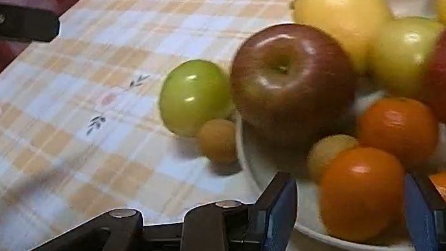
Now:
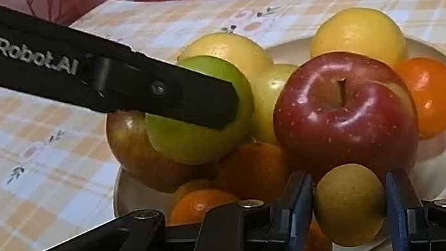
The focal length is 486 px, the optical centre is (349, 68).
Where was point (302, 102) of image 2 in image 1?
out of view
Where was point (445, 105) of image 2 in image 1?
out of view
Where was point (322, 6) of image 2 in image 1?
out of view
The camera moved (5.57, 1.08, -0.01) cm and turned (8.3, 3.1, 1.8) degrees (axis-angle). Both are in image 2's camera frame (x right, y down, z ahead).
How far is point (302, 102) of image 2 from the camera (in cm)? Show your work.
Same point in image 1: out of view, so can't triangulate
Estimated depth ≈ 20.1 cm
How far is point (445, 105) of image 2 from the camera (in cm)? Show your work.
Same point in image 1: out of view, so can't triangulate
Estimated depth ≈ 22.7 cm
